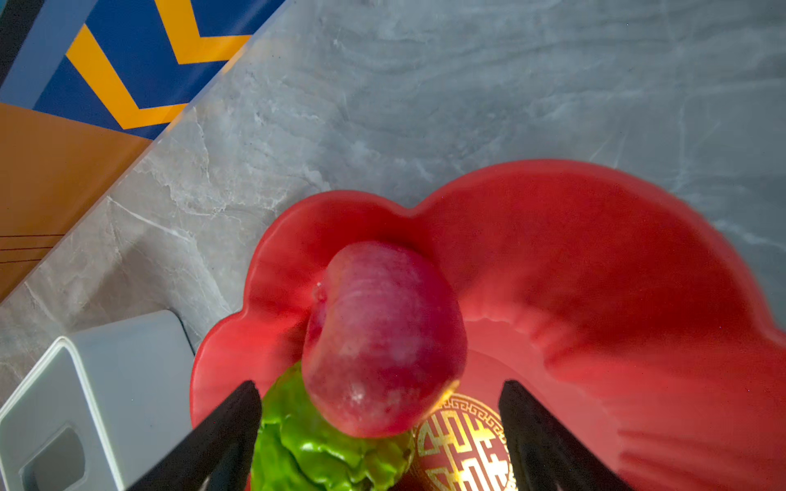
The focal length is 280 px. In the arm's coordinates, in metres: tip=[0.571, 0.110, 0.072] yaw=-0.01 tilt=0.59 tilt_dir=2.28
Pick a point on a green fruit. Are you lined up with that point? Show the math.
Green fruit: at (307, 457)
Going straight down, the gripper lands at: (381, 395)
Offset right in the image ≈ -0.026 m
Offset up in the image ≈ -0.024 m
Image right, in the arm's axes = (cos(yaw), sin(yaw)) = (cos(-0.01), sin(-0.01)) = (1.000, -0.010)
Image up, in the arm's axes = (-sin(yaw), cos(yaw)) = (0.010, 1.000)
Move = offset right × image right + offset up × image up = -0.026 × (1.000, -0.010) + (-0.024) × (0.010, 1.000) = (-0.026, -0.024) m
New position = tip + move = (0.571, 0.110) + (-0.026, -0.024) = (0.545, 0.086) m
Length of the move = √((-0.026)² + (-0.024)²) = 0.035 m
Lined up (within 0.02 m)? 0.035 ≥ 0.02, so no
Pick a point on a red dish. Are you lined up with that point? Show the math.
Red dish: at (615, 311)
Going straight down, the gripper lands at: (381, 395)
Offset right in the image ≈ 0.072 m
Offset up in the image ≈ 0.028 m
Image right, in the arm's axes = (cos(yaw), sin(yaw)) = (cos(-0.01), sin(-0.01)) = (1.000, -0.010)
Image up, in the arm's axes = (-sin(yaw), cos(yaw)) = (0.010, 1.000)
Move = offset right × image right + offset up × image up = 0.072 × (1.000, -0.010) + 0.028 × (0.010, 1.000) = (0.072, 0.027) m
New position = tip + move = (0.571, 0.110) + (0.072, 0.027) = (0.643, 0.137) m
Length of the move = √(0.072² + 0.027²) = 0.077 m
Lined up (within 0.02 m)? 0.077 ≥ 0.02, so no
